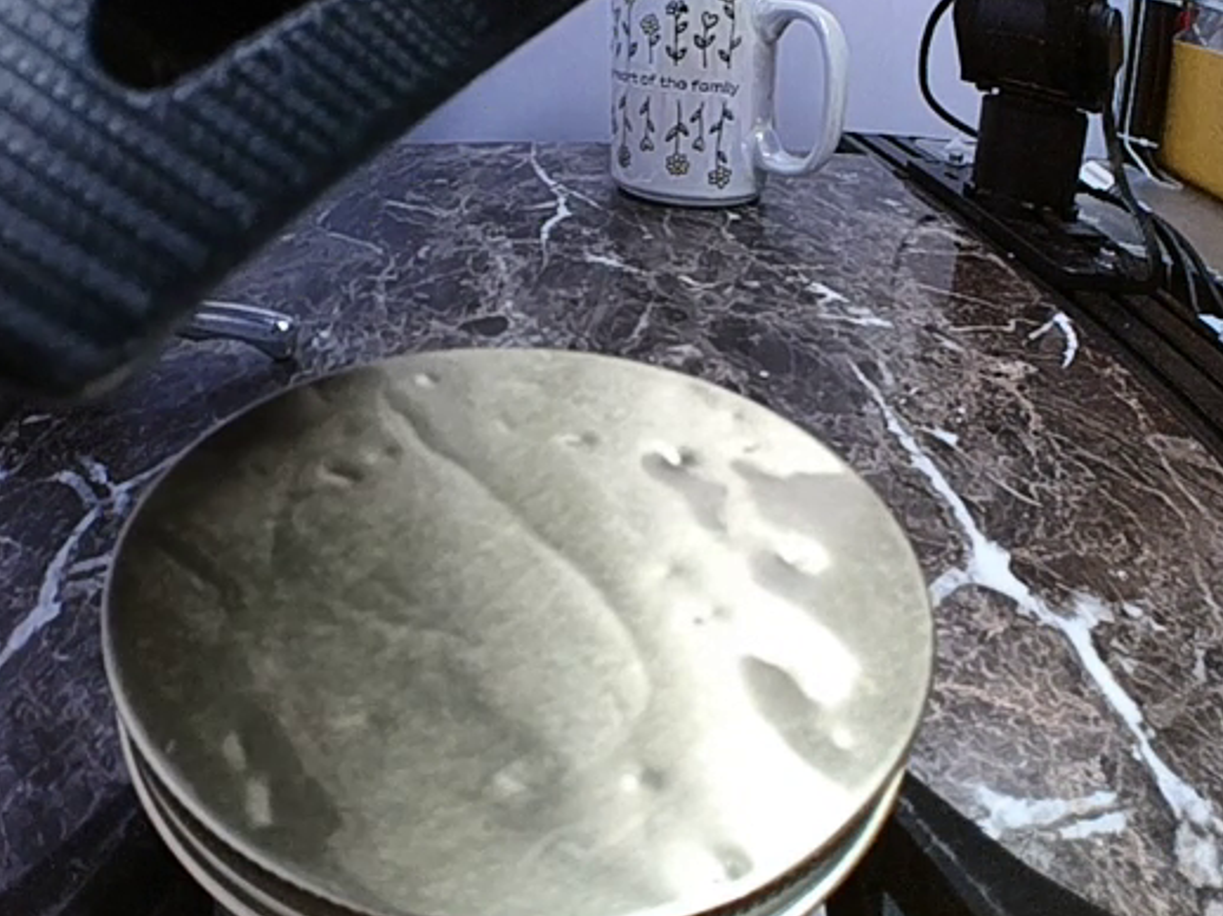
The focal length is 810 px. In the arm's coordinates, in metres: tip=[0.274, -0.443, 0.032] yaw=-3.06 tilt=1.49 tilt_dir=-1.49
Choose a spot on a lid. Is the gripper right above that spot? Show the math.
Lid: pixel (520, 607)
Going straight down, the gripper lands at: (518, 804)
Offset right in the image ≈ 0.001 m
Offset up in the image ≈ -0.007 m (measured in the arm's xy plane; from this camera angle, the point appears above the landing spot)
Image right, in the arm's axes = (cos(yaw), sin(yaw)) = (cos(-3.06), sin(-3.06)) = (-0.997, -0.082)
Image up, in the arm's axes = (-sin(yaw), cos(yaw)) = (0.082, -0.997)
Move = offset right × image right + offset up × image up = 0.001 × (-0.997, -0.082) + (-0.007) × (0.082, -0.997) = (-0.002, 0.007) m
Target = tip + move = (0.274, -0.443) + (-0.002, 0.007) = (0.272, -0.436) m
Length of the move = √((-0.002)² + 0.007²) = 0.007 m
Lined up (within 0.02 m)? 0.007 < 0.02, so yes
